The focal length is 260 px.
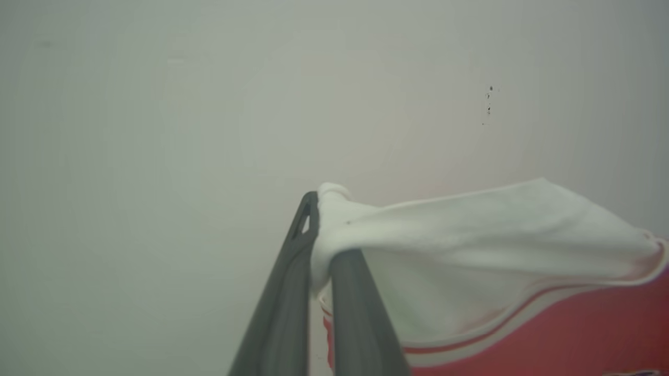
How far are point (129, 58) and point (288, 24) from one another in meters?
0.209

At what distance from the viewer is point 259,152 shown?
1.077 feet

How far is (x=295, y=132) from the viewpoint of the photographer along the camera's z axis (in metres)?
0.328

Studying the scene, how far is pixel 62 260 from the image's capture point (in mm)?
334

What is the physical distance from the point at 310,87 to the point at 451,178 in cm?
22.1

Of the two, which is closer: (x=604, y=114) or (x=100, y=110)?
(x=100, y=110)

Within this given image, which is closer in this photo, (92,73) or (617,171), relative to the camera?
(92,73)

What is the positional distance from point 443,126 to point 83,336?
0.589 m

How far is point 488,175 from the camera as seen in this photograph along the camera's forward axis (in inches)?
13.48

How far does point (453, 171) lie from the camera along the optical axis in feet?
1.115

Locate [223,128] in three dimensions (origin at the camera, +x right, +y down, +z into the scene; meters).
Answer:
(-0.138, -0.064, 0.324)

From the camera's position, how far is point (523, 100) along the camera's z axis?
1.105ft

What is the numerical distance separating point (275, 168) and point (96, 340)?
0.366 meters

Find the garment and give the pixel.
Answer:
[522,250]

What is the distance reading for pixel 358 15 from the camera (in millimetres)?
346

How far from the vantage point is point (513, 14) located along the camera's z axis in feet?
1.126

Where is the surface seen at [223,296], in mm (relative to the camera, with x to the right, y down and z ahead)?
(-148, 161, 343)
